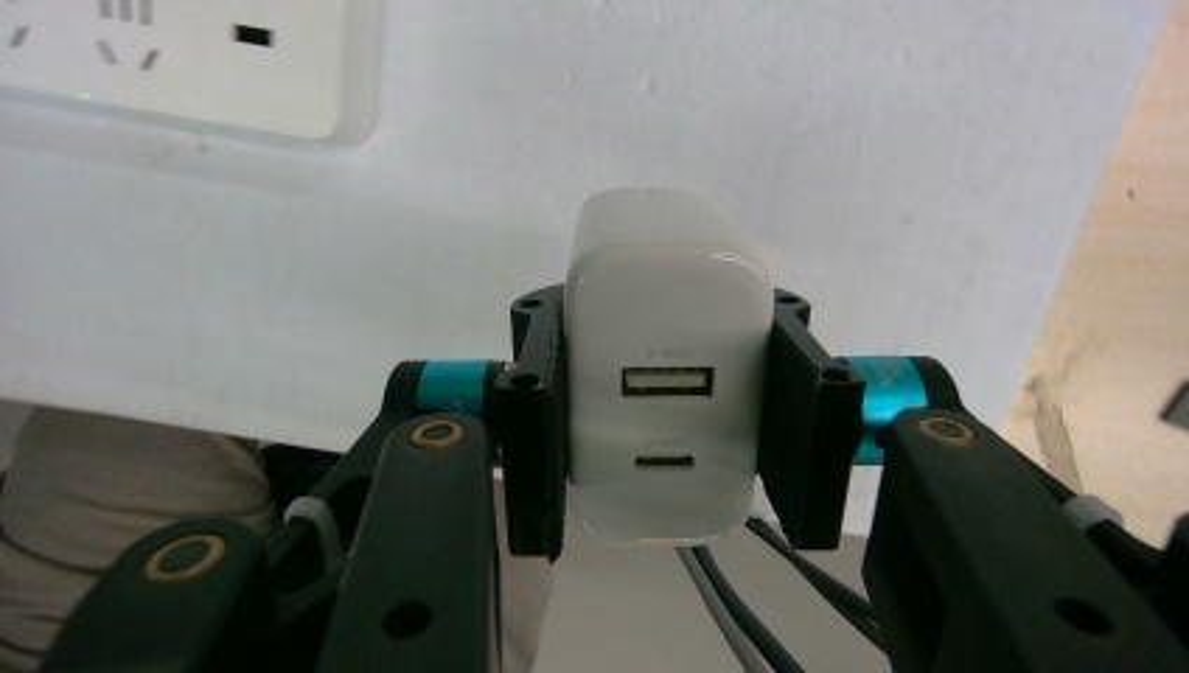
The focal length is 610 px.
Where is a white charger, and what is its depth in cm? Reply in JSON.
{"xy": [666, 284], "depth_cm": 9.0}
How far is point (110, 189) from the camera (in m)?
0.238
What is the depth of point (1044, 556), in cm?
5.5
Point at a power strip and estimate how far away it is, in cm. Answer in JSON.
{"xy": [245, 63], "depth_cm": 19.6}
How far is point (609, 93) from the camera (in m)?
0.223
